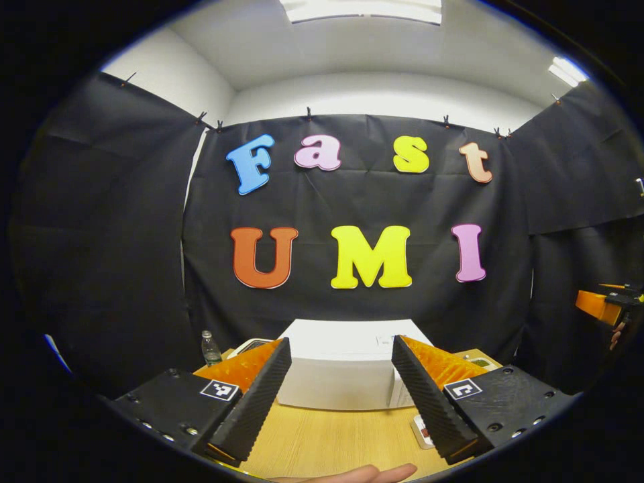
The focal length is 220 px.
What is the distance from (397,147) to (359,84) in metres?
0.76

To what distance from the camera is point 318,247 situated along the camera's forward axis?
0.88m

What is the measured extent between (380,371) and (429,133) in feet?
3.95

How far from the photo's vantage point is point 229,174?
941 millimetres

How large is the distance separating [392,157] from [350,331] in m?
0.85

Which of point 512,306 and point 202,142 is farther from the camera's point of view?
point 202,142

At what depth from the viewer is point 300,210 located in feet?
2.98

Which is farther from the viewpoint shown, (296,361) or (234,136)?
(234,136)

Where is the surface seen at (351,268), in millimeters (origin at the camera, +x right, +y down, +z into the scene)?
(118, 124, 845)

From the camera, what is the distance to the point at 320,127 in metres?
0.96

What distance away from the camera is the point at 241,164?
37.00 inches

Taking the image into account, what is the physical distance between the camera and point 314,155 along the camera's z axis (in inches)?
37.09

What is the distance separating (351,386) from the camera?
15.31 inches

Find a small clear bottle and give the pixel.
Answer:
[210, 349]

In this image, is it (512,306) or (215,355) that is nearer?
(215,355)

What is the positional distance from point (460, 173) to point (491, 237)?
0.39m

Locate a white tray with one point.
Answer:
(422, 431)

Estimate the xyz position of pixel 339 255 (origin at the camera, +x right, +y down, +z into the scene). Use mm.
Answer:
(69, 63, 862)

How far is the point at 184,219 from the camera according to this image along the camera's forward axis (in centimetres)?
84.8

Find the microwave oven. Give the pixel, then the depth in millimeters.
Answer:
[347, 369], 391 millimeters
